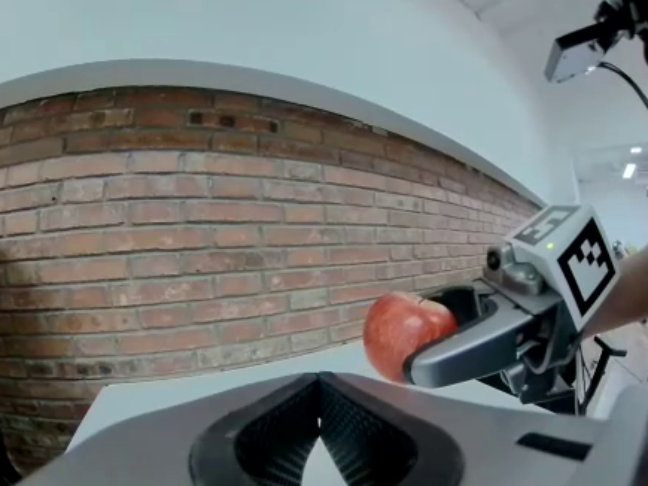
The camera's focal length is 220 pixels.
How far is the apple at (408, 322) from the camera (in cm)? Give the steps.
Real size ~ 6.2 cm
Endpoints: (370, 362), (430, 301)
Size in the image = sqrt((430 - 370)**2 + (362 - 301)**2) = 86 px
Depth = focal length * real size / size in the image = 220 * 6.2 / 86 = 15.9 cm
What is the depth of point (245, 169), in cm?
52.2
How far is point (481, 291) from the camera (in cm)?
17.4
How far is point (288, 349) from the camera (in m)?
0.609
